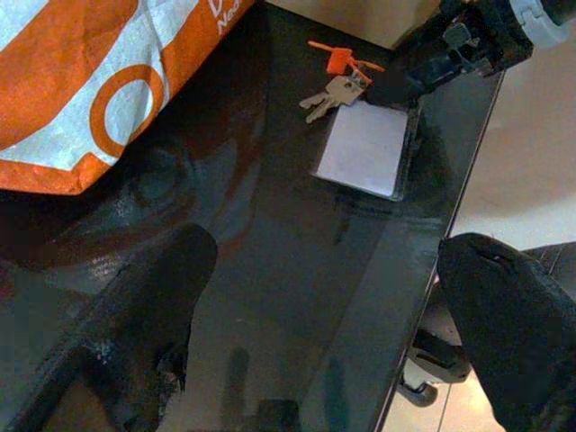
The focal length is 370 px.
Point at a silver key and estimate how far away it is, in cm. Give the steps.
Pixel: (345, 89)
Opposite edges: (309, 114), (357, 80)
Apparent size = sqrt((357 - 309)^2 + (114 - 80)^2) = 59 px
True size ≈ 4.3 cm
Depth = focal length * true size / apparent size = 370 * 4.3 / 59 = 27.0 cm
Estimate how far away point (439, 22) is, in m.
0.217
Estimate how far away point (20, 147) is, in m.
0.171
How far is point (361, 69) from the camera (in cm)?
28.0
